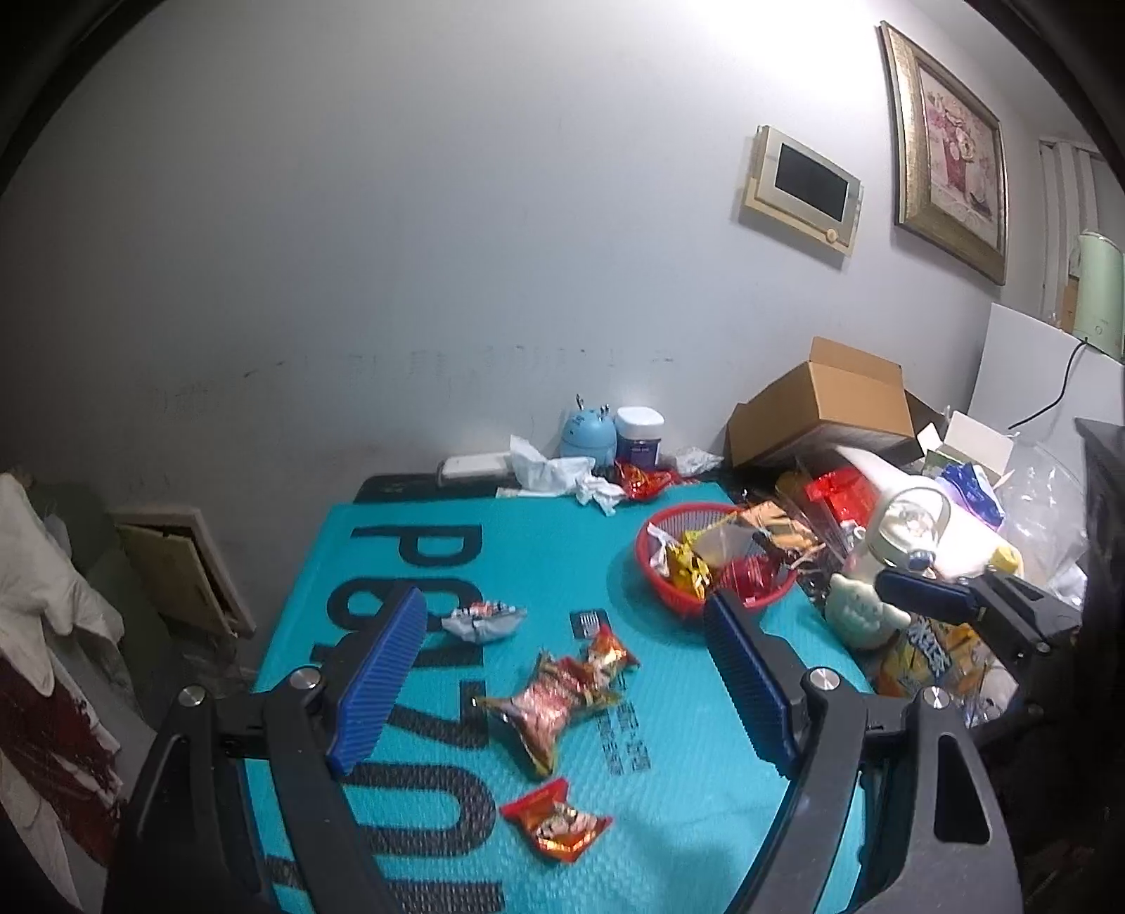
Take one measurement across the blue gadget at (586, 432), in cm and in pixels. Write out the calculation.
Real size ≈ 8.3 cm
Endpoints: (564, 423), (616, 445)
Size in the image = √((616 - 564)² + (445 - 423)²) = 56 px
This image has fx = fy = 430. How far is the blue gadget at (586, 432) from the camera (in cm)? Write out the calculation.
Depth = focal length · real size / size in the image = 430 · 8.3 / 56 = 63.7 cm
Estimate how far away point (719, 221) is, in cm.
54.5
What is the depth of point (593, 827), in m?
0.22
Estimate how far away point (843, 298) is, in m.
0.62
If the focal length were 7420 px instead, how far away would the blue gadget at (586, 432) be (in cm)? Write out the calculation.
Depth = focal length · real size / size in the image = 7420 · 8.3 / 56 = 1099.8 cm
